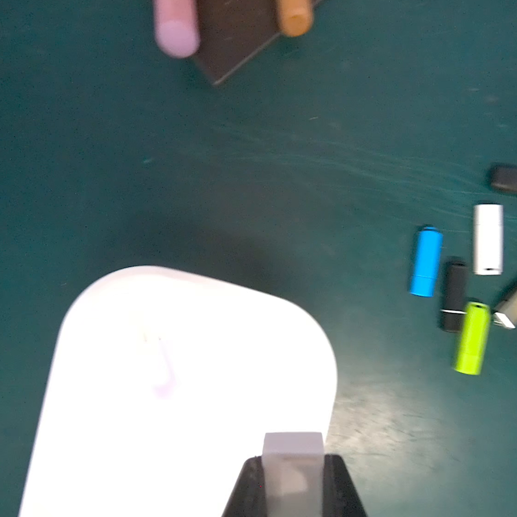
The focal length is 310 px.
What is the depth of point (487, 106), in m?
0.268
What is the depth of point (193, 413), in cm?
24.9
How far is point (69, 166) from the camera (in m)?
0.231
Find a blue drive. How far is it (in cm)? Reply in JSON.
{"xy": [427, 257], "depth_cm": 26.2}
